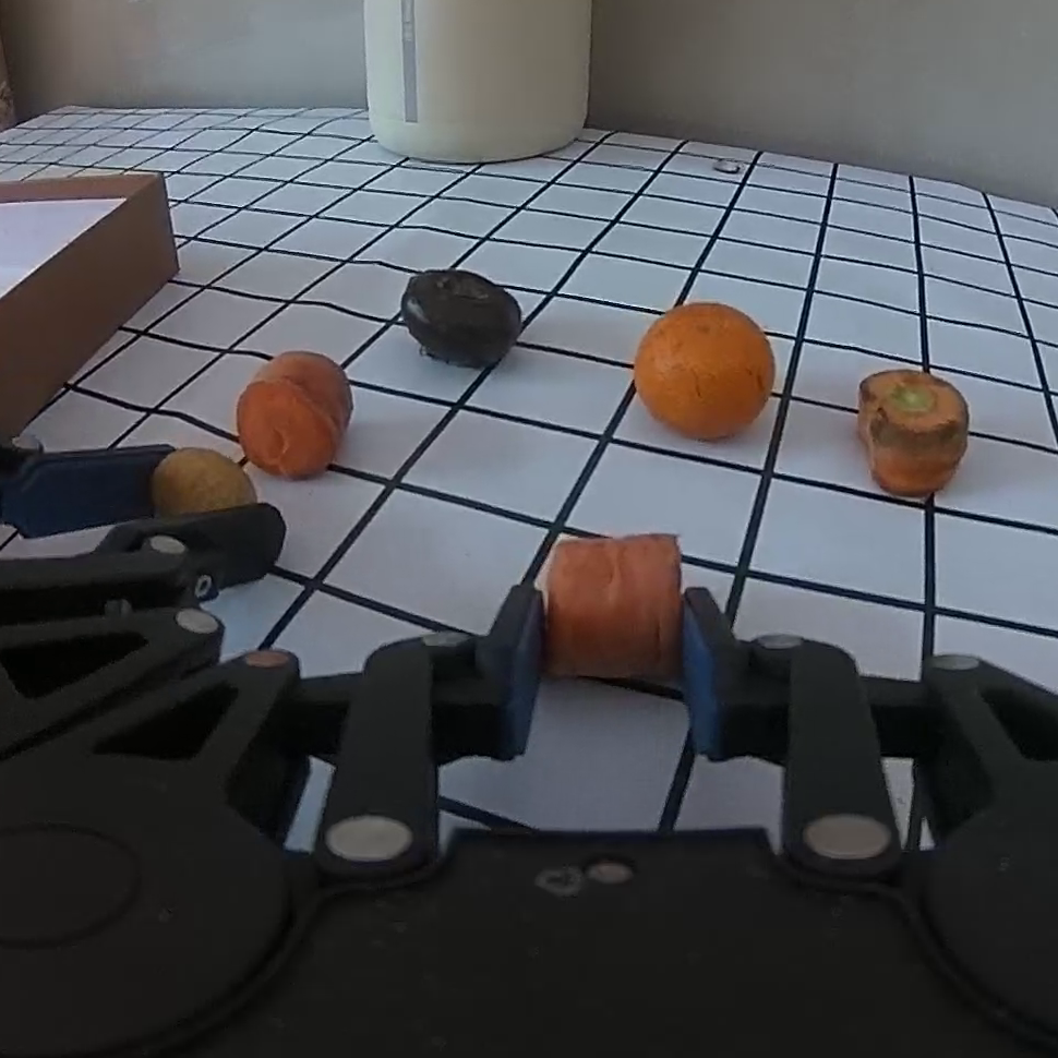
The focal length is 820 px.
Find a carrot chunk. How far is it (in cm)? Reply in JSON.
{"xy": [611, 601], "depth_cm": 13.7}
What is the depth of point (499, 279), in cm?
31.7
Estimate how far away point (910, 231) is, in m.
0.38
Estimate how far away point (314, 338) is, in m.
0.28
